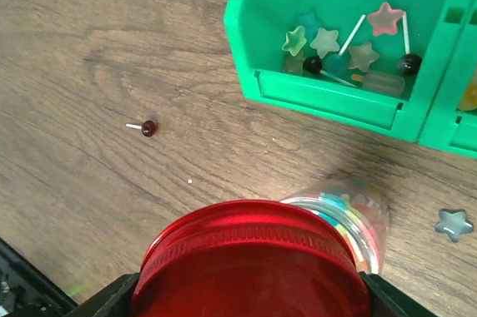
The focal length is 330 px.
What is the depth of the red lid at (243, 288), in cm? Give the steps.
Physical size ~ 5.5 cm
Edges: (136, 288), (365, 288)
Size in the image = 365 - 136 = 229 px
Distance from the camera = focal length * physical size / size in the image = 330 * 5.5 / 229 = 7.9 cm
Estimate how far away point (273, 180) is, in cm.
27.1
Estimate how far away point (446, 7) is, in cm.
14.1
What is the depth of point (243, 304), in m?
0.08
